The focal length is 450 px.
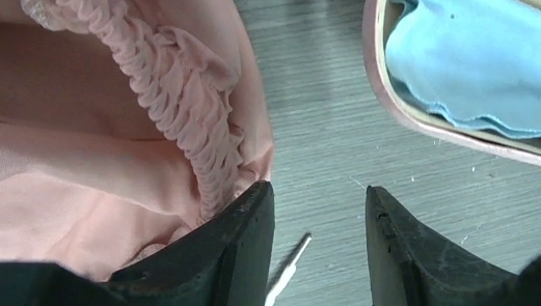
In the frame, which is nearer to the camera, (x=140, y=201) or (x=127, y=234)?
(x=140, y=201)

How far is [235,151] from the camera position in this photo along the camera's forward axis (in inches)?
5.80

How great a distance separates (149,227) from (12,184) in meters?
0.052

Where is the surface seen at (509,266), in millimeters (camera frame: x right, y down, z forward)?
(160, 76, 286)

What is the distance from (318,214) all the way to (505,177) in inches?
4.16

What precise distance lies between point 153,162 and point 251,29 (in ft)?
0.182

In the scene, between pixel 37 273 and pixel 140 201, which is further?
pixel 140 201

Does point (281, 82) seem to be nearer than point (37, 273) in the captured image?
No

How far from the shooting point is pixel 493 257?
10.80 inches

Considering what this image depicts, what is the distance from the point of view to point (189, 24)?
0.124 m

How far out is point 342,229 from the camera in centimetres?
22.7

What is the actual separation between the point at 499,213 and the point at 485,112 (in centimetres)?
12.5

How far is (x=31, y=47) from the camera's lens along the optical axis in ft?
0.463

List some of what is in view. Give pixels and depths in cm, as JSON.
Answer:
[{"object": "light blue cloth", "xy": [505, 70], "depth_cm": 16.1}, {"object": "case", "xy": [373, 9], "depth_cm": 12.7}]

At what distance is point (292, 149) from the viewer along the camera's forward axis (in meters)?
0.190

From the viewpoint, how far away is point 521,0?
0.150 metres

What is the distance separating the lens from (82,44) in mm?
145

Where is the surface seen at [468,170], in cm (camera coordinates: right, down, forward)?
(10.2, 0.9, 22.0)
